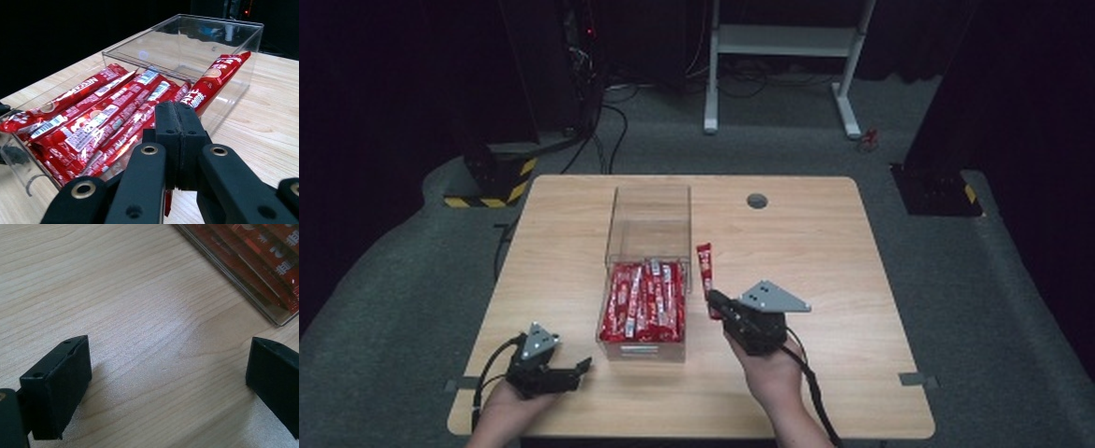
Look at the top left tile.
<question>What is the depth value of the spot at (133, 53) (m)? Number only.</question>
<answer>0.323</answer>
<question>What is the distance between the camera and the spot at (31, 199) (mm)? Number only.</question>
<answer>248</answer>
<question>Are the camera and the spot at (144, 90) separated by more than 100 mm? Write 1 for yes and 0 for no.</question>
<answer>1</answer>
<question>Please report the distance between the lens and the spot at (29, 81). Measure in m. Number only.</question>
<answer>1.018</answer>
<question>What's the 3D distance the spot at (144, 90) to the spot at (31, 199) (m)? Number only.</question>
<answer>0.191</answer>
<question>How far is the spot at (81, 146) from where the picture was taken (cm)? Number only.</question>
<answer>16.3</answer>
